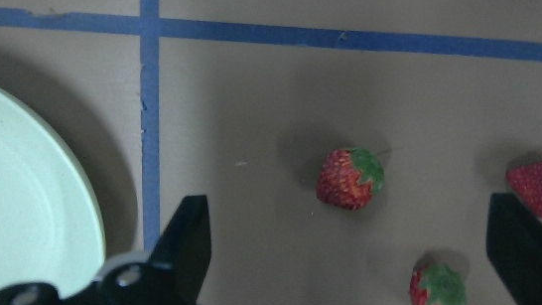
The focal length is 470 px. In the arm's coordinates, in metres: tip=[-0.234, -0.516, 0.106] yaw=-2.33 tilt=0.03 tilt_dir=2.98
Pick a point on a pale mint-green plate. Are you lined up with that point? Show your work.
Pale mint-green plate: pixel (46, 237)
Spot straight below the gripper: (335, 129)
Gap right in the picture ≈ -0.166 m
Gap up in the picture ≈ -0.060 m
Picture right, in the arm's axes = (cos(yaw), sin(yaw)) = (cos(-2.33), sin(-2.33)) = (-0.688, -0.725)
Picture up, in the arm's axes = (-sin(yaw), cos(yaw)) = (0.725, -0.688)
Move = gap right · picture right + gap up · picture up = -0.166 · (-0.688, -0.725) + (-0.060) · (0.725, -0.688) = (0.071, 0.162) m
Target = tip + move = (-0.234, -0.516) + (0.071, 0.162) = (-0.163, -0.354) m
Length of the move = √(0.071² + 0.162²) = 0.177 m
Lined up (within 0.02 m)? 0.177 ≥ 0.02, so no
